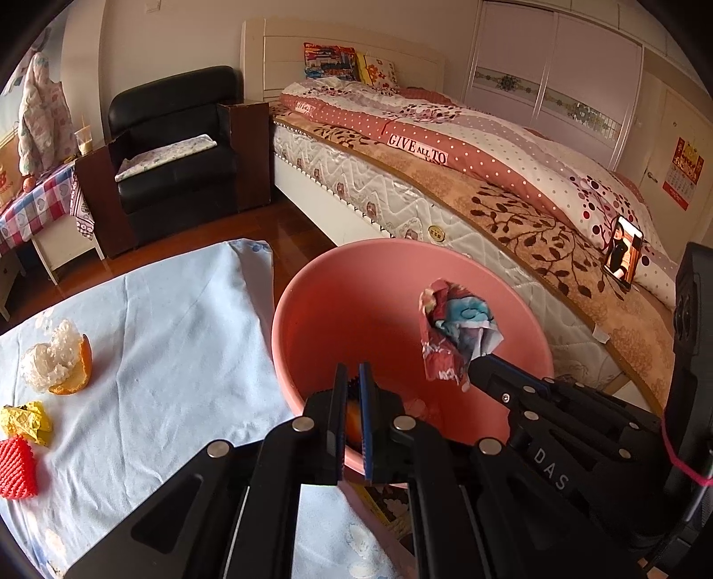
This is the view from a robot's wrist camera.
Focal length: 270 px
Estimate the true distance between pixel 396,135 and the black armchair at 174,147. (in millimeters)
1074 millimetres

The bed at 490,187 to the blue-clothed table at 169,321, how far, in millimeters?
588 millimetres

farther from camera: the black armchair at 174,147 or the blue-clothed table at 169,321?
the black armchair

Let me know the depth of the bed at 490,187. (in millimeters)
486 millimetres

